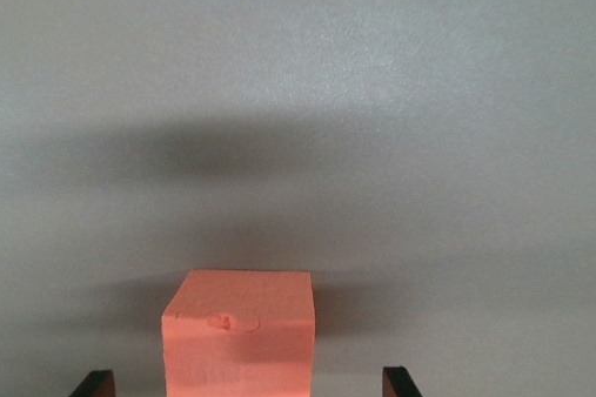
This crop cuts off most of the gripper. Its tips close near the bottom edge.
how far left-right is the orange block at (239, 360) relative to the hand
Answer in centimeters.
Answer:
left 0.5 centimeters
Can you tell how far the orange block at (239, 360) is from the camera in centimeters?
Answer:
17.9 centimeters
